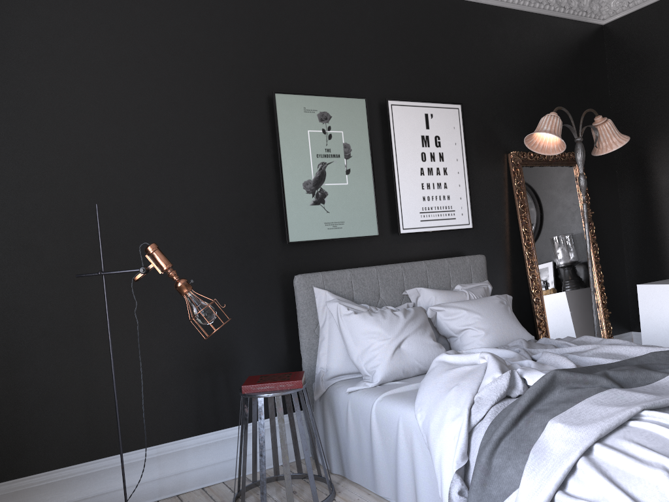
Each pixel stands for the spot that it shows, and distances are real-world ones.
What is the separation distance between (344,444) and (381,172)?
6.89 ft

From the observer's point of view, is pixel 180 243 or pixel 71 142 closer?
pixel 71 142

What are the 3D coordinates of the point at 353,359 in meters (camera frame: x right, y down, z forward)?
(0.12, 0.62, 3.73)

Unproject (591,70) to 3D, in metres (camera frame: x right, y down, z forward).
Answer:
(2.61, -1.95, 5.89)

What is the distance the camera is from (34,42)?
3383 mm

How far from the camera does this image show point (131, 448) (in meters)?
3.56

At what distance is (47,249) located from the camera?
3373mm

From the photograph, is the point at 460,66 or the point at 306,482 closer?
the point at 306,482

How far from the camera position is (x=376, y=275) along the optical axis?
14.1 ft

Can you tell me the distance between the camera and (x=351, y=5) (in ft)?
14.7

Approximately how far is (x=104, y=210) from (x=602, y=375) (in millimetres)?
2879

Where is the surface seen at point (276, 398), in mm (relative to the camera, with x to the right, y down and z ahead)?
(-323, 758, 3235)

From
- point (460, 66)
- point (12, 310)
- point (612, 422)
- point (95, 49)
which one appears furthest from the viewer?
point (460, 66)

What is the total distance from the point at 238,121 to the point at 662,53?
13.8ft

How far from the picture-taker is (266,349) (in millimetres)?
4022

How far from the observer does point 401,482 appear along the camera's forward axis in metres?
3.07

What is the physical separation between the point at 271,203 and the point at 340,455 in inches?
69.1

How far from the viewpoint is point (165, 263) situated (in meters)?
2.98

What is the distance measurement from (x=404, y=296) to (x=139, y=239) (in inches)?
77.3

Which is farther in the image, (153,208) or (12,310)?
(153,208)

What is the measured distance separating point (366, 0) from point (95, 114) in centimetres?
230

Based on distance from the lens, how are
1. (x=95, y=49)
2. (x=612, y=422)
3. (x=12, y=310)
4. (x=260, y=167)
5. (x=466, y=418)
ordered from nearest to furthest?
(x=612, y=422) < (x=466, y=418) < (x=12, y=310) < (x=95, y=49) < (x=260, y=167)

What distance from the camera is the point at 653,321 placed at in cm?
514
